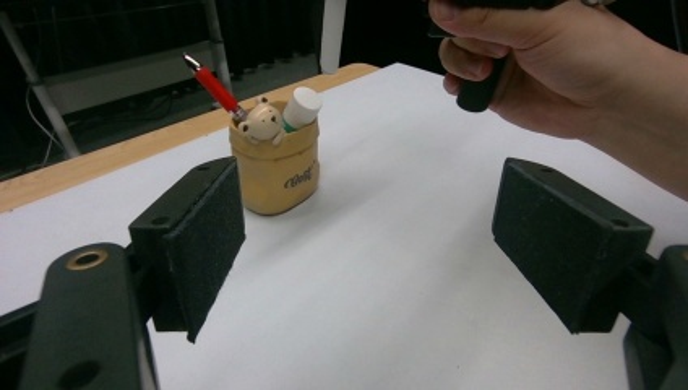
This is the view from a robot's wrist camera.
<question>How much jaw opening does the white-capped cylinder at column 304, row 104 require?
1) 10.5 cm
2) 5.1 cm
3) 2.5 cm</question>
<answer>3</answer>
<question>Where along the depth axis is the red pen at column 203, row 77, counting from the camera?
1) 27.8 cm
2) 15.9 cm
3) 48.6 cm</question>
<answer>1</answer>
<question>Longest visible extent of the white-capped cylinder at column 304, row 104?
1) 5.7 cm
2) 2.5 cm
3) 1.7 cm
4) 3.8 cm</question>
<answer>4</answer>
